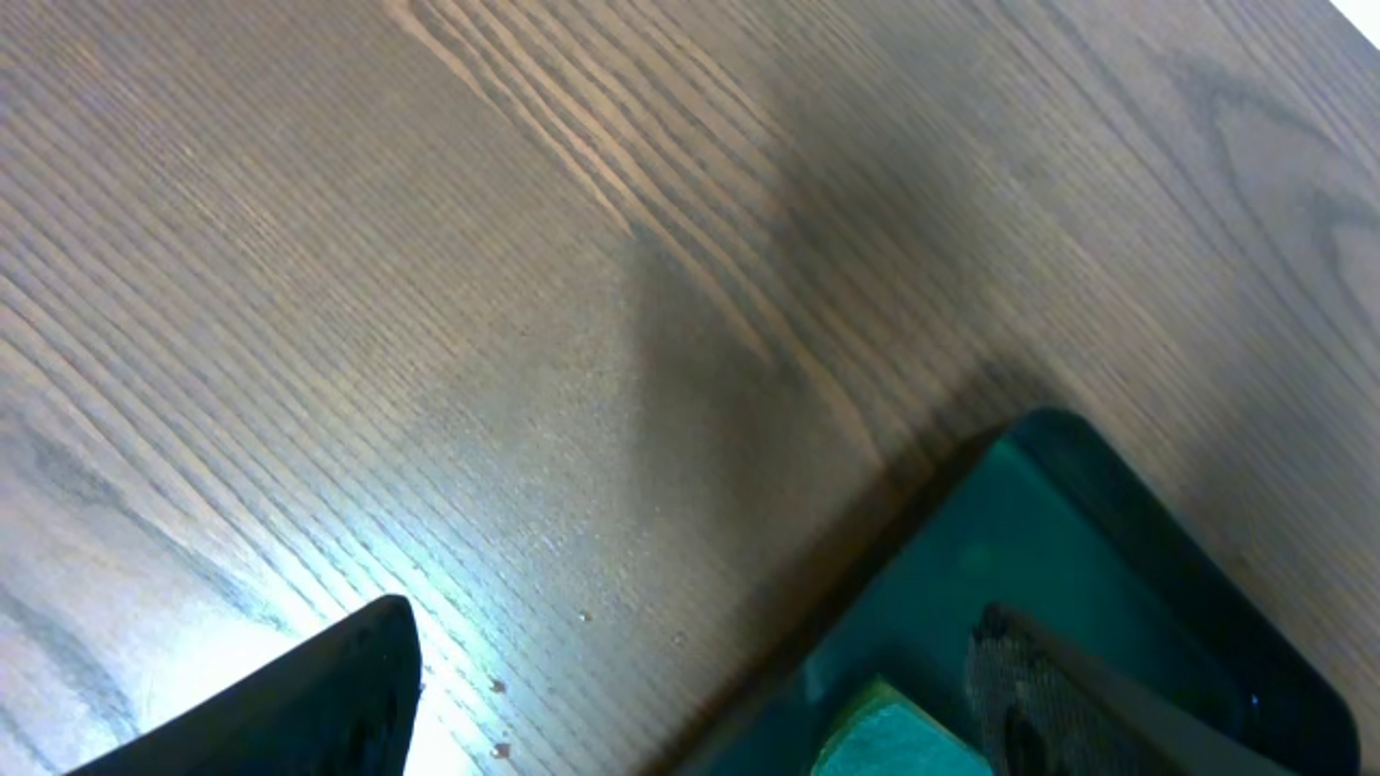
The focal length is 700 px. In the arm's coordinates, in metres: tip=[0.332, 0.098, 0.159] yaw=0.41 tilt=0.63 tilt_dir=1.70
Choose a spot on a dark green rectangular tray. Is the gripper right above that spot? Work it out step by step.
Dark green rectangular tray: at (1079, 537)
Going straight down, the gripper lands at: (602, 546)
Error right in the image ≈ 0.195 m
Error up in the image ≈ 0.002 m
Image right, in the arm's axes = (cos(yaw), sin(yaw)) = (cos(0.41), sin(0.41)) = (0.917, 0.399)
Image up, in the arm's axes = (-sin(yaw), cos(yaw)) = (-0.399, 0.917)
Move = error right × image right + error up × image up = 0.195 × (0.917, 0.399) + 0.002 × (-0.399, 0.917) = (0.178, 0.080) m
Goal = tip + move = (0.332, 0.098) + (0.178, 0.080) = (0.510, 0.178) m
Length of the move = √(0.178² + 0.080²) = 0.195 m
Lined up (within 0.02 m)? 0.195 ≥ 0.02, so no
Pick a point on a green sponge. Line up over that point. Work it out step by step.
Green sponge: at (895, 740)
Going straight down, the gripper lands at: (602, 546)
Error right in the image ≈ 0.098 m
Error up in the image ≈ -0.063 m
Image right, in the arm's axes = (cos(yaw), sin(yaw)) = (cos(0.41), sin(0.41)) = (0.917, 0.399)
Image up, in the arm's axes = (-sin(yaw), cos(yaw)) = (-0.399, 0.917)
Move = error right × image right + error up × image up = 0.098 × (0.917, 0.399) + (-0.063) × (-0.399, 0.917) = (0.115, -0.019) m
Goal = tip + move = (0.332, 0.098) + (0.115, -0.019) = (0.447, 0.079) m
Length of the move = √(0.115² + (-0.019)²) = 0.117 m
Lined up already (within 0.02 m)? 0.117 ≥ 0.02, so no
